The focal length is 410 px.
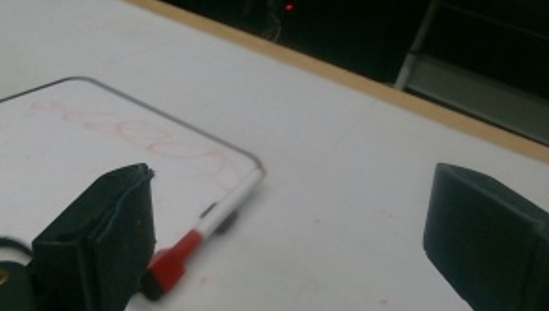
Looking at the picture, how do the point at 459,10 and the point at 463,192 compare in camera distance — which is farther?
the point at 459,10

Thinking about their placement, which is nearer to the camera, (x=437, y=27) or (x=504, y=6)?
(x=504, y=6)

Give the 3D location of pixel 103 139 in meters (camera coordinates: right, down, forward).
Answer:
(-0.126, -0.012, 0.296)

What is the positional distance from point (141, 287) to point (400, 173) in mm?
229

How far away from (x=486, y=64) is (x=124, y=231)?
170.4 cm

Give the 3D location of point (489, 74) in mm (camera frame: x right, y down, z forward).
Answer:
(792, -299, 1547)

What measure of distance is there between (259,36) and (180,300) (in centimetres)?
184.2

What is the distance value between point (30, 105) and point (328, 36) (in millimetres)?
1706

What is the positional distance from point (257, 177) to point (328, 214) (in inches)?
2.26

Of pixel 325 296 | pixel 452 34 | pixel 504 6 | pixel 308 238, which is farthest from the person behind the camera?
pixel 452 34

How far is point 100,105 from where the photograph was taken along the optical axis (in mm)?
335

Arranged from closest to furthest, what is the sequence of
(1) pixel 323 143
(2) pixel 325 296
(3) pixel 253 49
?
1. (2) pixel 325 296
2. (1) pixel 323 143
3. (3) pixel 253 49

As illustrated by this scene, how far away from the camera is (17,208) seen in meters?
0.226

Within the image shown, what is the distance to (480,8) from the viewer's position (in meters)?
1.469

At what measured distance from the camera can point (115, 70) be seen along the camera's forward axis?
399 mm

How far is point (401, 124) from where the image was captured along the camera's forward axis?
419mm

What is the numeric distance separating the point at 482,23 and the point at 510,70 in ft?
0.650

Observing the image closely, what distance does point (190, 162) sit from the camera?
11.54 inches

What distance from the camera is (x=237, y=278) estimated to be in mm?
221

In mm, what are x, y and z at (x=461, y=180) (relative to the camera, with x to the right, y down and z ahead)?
(39, 5, 87)

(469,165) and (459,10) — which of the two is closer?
(469,165)

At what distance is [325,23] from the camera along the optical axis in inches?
73.95

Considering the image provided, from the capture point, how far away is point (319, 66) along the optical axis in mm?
555
